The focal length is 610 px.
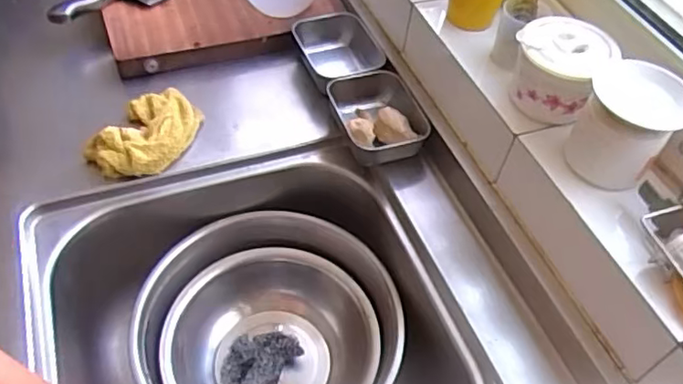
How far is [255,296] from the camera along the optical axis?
0.831 m

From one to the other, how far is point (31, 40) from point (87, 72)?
101 millimetres

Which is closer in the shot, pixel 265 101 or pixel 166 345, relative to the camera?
pixel 166 345

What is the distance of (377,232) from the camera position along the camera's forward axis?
0.778m

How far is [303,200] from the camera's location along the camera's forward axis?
80.7 centimetres

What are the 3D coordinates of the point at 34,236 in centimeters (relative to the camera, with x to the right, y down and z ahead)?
(-34.4, 5.0, 68.4)

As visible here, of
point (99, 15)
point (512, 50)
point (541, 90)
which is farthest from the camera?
point (99, 15)

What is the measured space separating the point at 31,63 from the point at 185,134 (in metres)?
0.310

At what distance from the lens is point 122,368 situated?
0.782 m

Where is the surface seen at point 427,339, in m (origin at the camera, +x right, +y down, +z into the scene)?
(0.109, 0.187, 0.770)

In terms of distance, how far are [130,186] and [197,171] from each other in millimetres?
81

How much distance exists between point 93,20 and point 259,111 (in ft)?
0.958

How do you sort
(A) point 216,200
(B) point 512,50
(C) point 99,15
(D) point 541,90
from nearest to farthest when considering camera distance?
(D) point 541,90, (B) point 512,50, (A) point 216,200, (C) point 99,15

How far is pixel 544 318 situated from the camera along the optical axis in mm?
637

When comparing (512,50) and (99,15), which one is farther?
(99,15)

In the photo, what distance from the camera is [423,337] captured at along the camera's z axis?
77.2 cm

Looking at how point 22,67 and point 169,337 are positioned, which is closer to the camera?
point 169,337

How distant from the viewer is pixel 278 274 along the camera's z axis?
85.0cm

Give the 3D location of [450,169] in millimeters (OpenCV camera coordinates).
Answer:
(135, -28, 747)

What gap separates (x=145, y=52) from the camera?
839 mm

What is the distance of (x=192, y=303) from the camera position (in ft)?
2.551

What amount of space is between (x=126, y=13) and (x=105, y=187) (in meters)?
0.308

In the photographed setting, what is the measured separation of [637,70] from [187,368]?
1.923ft
